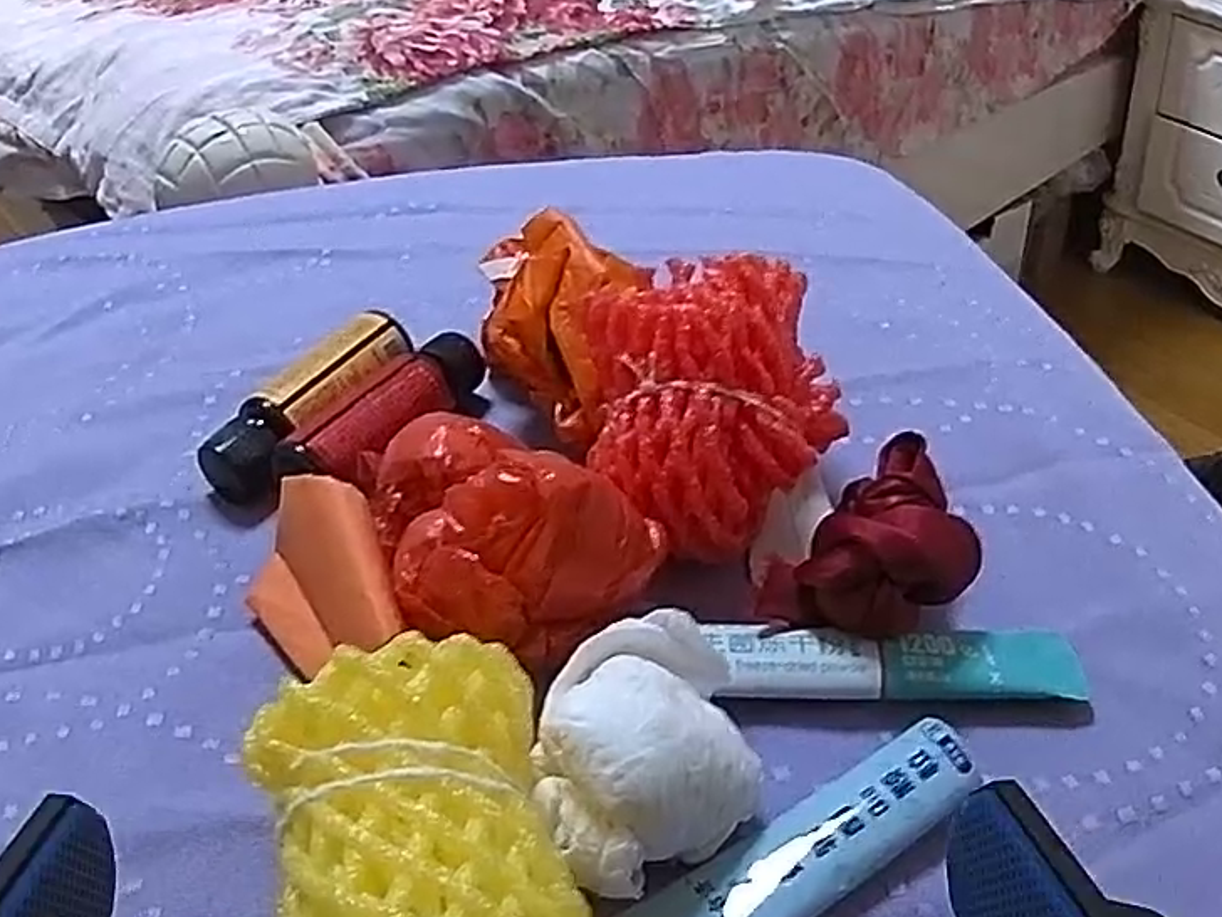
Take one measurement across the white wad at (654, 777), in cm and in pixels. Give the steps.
True span ≈ 4.3 cm
Edges: (584, 645), (699, 860)
Span in the image = √((699 − 584)² + (860 − 645)²) = 244 px
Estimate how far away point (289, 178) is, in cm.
49.9
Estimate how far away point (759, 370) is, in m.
0.222
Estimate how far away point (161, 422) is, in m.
0.301
